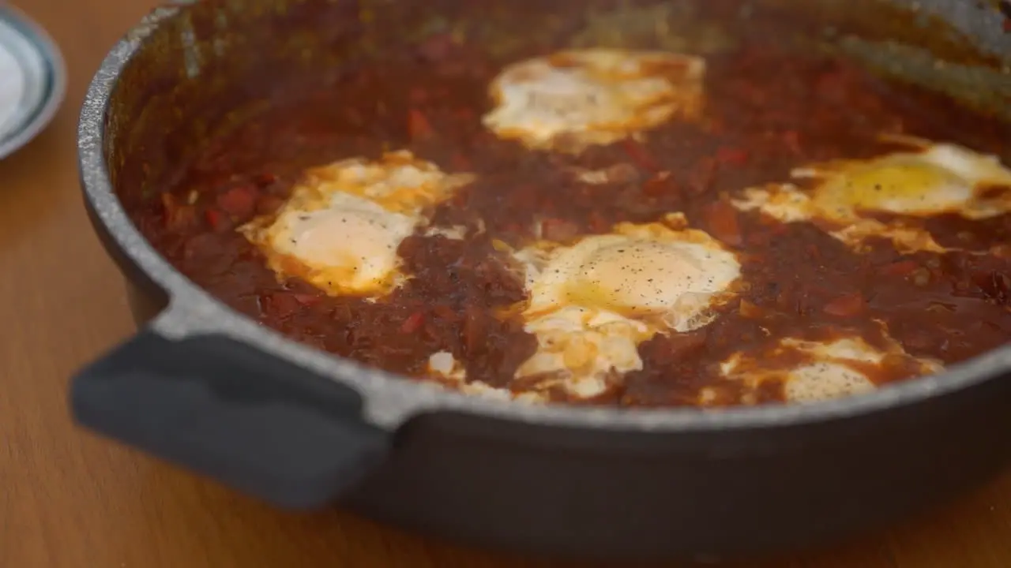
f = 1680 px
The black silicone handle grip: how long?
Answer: Taking its longest dimension, the black silicone handle grip measures about 8.3 centimetres.
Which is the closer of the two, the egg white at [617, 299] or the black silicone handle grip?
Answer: Between the egg white at [617, 299] and the black silicone handle grip, the one that comes first in depth is the black silicone handle grip.
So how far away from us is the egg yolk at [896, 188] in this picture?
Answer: The egg yolk at [896, 188] lies at roughly 66.3 centimetres from the camera.
